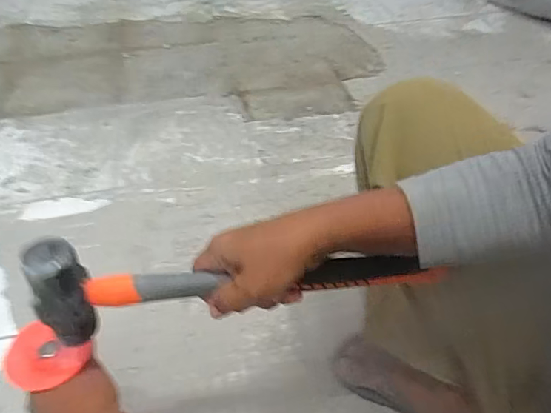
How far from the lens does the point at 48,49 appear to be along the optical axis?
1.28 metres

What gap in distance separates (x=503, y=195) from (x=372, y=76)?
37.54 inches

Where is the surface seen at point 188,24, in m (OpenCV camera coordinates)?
(-0.284, -0.595, 1.397)

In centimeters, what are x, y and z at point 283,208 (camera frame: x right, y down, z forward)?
(1.6, 0.4, 86.1)

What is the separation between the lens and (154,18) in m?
1.42

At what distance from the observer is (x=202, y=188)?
2.933ft

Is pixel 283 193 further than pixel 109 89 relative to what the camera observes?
No

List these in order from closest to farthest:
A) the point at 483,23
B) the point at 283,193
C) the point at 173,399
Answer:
the point at 173,399, the point at 283,193, the point at 483,23

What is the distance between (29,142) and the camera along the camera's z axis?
98.1cm

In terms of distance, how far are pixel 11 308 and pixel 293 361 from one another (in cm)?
47.2

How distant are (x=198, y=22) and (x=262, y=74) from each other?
37.4cm

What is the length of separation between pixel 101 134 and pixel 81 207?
23.2cm

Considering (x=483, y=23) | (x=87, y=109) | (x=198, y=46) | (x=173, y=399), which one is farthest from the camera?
(x=483, y=23)

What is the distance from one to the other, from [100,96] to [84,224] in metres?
0.44

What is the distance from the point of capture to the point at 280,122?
1.05 m

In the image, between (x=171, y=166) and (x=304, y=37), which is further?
(x=304, y=37)

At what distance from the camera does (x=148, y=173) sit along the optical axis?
923 millimetres

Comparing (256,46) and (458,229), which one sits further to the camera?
(256,46)

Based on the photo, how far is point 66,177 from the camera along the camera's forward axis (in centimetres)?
91.3

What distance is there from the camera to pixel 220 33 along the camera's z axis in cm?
136.6

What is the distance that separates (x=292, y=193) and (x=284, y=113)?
28.5cm

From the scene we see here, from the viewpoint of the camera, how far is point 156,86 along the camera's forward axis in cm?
114.4

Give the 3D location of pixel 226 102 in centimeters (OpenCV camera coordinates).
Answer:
(-12.6, -27.0, 111.3)
